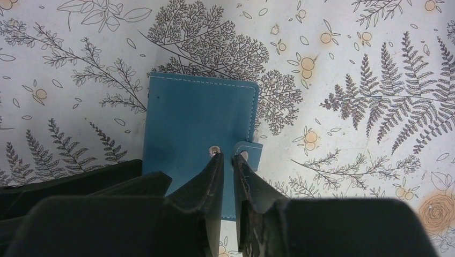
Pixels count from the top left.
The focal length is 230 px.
Measured from the fingertips, the card holder at pixel column 201, row 108 is 4.2cm away.
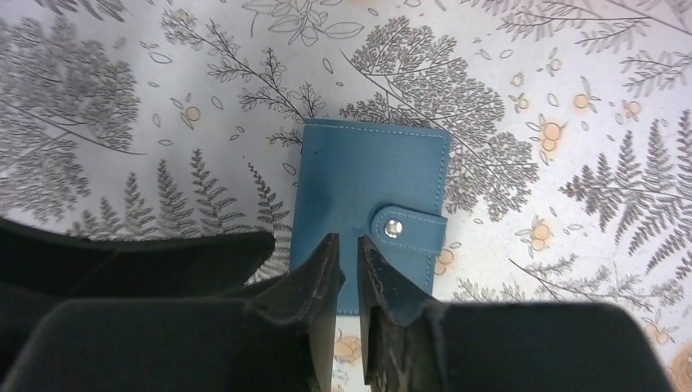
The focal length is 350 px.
Measured from the fingertips, the card holder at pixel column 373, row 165 is 4.9cm away.
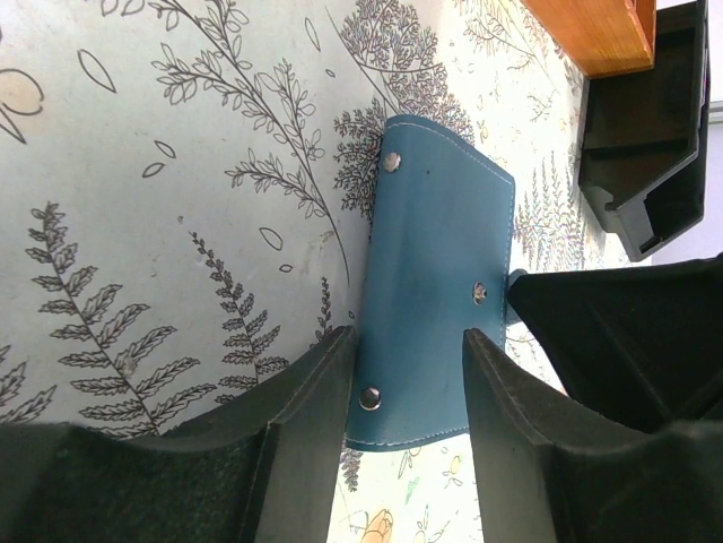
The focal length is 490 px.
Measured from the fingertips, the black bin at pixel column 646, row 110 is 29.6cm away.
